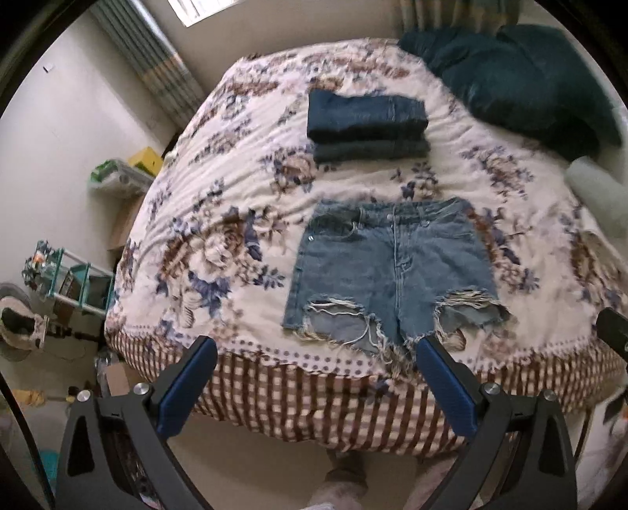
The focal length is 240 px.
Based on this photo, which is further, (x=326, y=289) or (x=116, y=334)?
(x=116, y=334)

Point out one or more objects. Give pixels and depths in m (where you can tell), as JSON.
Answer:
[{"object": "shelf rack", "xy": [70, 275]}, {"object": "floral bedspread", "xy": [220, 220], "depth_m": 0.600}]

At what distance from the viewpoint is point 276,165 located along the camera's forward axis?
62.9cm

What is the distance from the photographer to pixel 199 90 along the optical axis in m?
1.423

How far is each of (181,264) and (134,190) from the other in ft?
3.751

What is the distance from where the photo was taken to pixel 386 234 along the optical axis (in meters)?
0.487

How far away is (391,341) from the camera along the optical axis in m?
0.394

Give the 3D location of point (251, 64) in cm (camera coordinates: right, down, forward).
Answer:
(-38.1, -122.3, 103.9)

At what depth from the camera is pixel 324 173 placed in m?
0.584

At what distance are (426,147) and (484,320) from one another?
44.1cm

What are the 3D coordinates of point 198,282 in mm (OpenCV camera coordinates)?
(-292, 41, 553)

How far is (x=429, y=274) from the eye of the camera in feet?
1.424

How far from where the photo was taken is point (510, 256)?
40.1 cm

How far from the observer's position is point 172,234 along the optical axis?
2.083 feet

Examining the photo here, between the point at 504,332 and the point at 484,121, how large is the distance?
662 mm

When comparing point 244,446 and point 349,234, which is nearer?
point 349,234

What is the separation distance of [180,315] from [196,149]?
0.646 metres

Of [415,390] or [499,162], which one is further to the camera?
[499,162]
